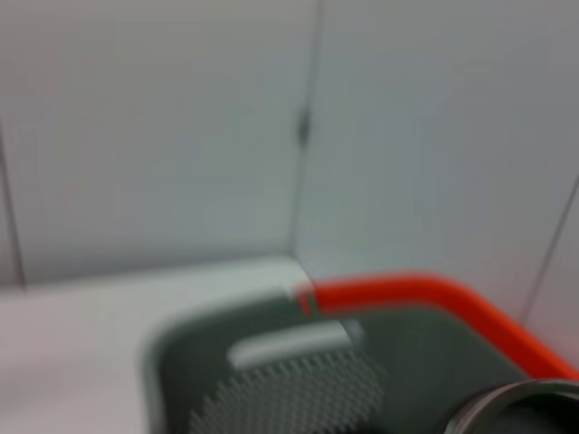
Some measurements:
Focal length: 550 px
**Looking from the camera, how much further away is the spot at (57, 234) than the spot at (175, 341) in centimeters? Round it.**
approximately 33 cm

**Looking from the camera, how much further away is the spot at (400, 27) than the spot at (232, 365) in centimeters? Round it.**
approximately 16 cm

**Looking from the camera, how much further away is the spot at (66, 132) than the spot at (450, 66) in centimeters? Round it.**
approximately 13 cm

